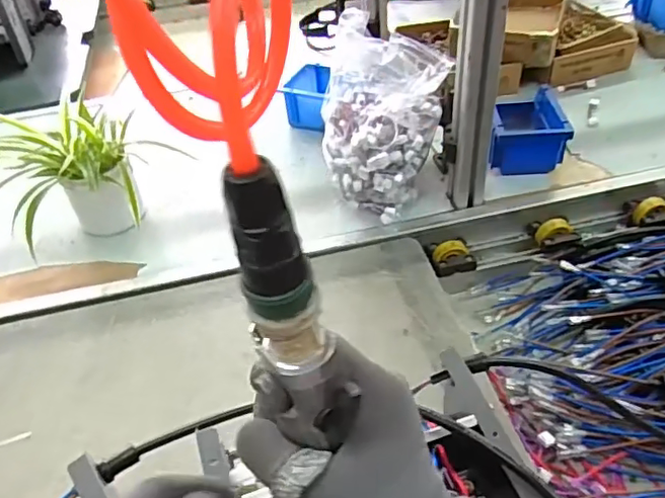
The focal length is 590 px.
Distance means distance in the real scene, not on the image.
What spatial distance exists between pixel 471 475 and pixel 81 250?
0.606 metres

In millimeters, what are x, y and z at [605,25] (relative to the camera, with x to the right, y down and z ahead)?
(493, -403, 1054)

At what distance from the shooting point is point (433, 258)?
76.6cm

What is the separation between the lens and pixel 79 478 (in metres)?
0.409

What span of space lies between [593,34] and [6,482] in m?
1.104

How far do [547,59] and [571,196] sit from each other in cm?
27.7

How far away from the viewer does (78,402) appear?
2.079ft

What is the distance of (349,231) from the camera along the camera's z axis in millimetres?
782

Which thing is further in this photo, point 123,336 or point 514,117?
point 514,117

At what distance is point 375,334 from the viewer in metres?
0.656

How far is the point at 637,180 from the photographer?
0.821 m

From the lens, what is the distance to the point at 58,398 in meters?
0.636

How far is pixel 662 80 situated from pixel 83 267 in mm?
977

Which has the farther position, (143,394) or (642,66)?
(642,66)

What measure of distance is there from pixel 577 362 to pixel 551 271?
6.27 inches

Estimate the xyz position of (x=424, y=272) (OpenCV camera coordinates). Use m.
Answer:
(0.113, 0.029, 0.724)

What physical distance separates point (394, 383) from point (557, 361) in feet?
1.410

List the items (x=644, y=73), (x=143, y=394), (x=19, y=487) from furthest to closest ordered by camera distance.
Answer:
(x=644, y=73), (x=143, y=394), (x=19, y=487)

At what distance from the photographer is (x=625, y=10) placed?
114.2 cm

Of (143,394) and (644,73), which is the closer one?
(143,394)

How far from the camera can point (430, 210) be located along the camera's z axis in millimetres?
805

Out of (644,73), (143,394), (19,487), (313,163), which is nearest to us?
(19,487)

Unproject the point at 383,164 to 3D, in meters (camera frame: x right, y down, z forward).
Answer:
(0.064, -0.105, 0.728)
